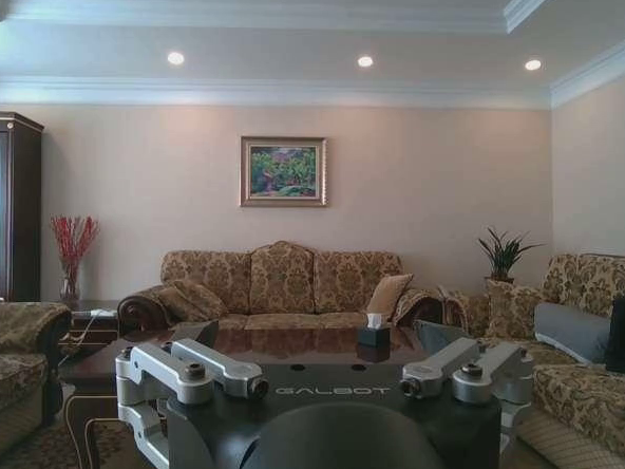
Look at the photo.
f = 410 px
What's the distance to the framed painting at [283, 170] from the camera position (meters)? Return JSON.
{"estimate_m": 3.86}
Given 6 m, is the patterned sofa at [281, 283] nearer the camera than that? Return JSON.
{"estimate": true}
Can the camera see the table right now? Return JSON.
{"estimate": true}
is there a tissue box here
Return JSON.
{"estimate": true}
